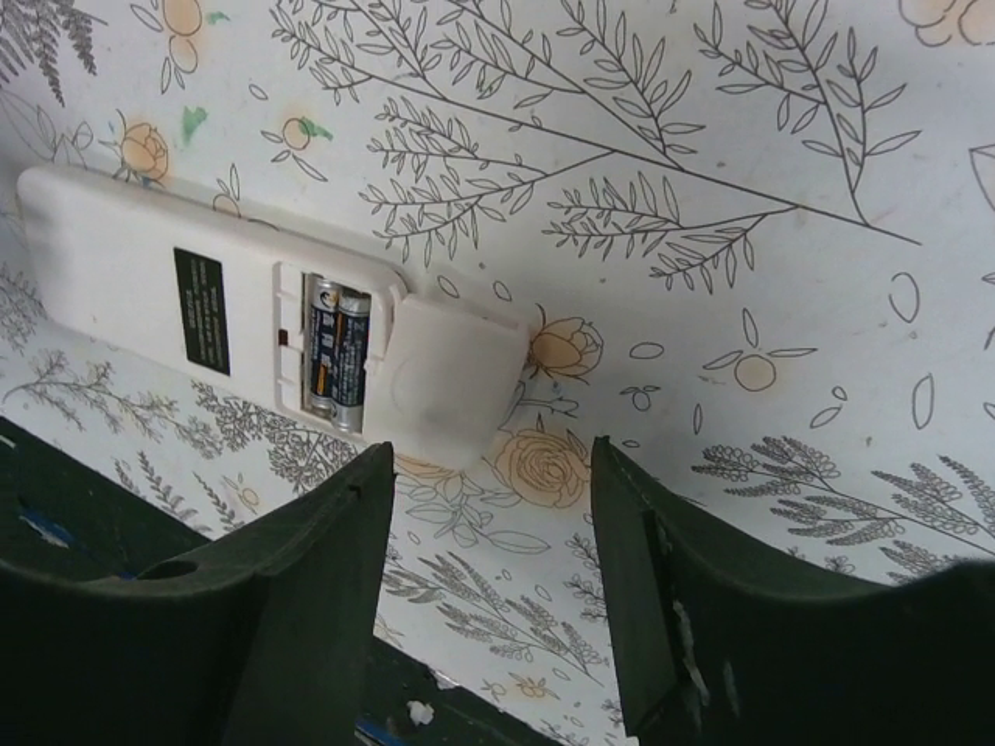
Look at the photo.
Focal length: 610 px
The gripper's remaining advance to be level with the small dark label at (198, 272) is 5 centimetres.
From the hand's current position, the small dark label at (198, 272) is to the left.
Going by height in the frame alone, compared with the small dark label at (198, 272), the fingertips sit lower.
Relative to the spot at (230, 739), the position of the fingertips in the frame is higher.
